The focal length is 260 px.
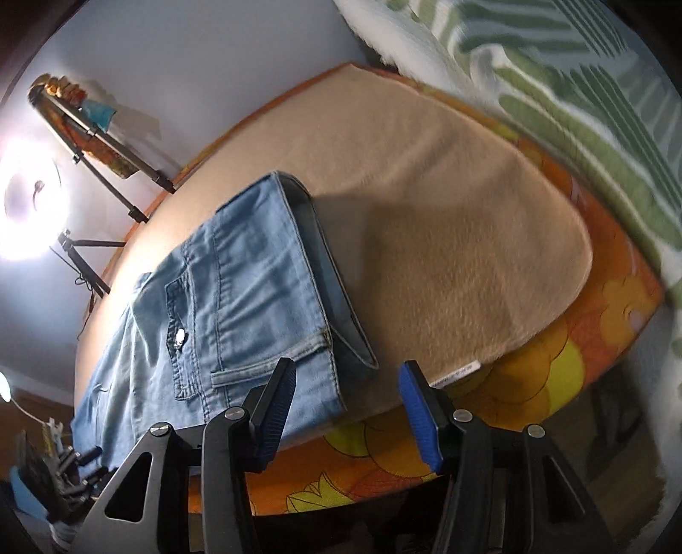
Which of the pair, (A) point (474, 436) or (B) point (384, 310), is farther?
(B) point (384, 310)

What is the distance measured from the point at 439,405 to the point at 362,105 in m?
0.348

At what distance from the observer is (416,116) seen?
0.233 metres

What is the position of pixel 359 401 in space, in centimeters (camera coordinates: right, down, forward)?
(1.0, 6.3, 14.6)

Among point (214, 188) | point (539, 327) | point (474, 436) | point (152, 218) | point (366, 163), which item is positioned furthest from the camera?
point (152, 218)

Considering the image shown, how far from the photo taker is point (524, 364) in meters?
0.117

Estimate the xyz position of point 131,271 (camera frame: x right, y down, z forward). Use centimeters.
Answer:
(-41.5, -4.2, 40.3)

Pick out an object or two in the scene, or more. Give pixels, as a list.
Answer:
- green-striped pillow [575,94]

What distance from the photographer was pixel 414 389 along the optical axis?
0.094 metres

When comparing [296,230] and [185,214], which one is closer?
[296,230]

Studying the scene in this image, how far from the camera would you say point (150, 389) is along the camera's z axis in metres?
0.213

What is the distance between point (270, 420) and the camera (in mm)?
83

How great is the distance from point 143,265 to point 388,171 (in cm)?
43.0

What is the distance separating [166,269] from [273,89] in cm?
45.6

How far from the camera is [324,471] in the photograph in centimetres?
13.9

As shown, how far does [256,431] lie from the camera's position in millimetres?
73

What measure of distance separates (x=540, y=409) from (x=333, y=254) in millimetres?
171

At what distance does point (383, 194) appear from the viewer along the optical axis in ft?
0.668
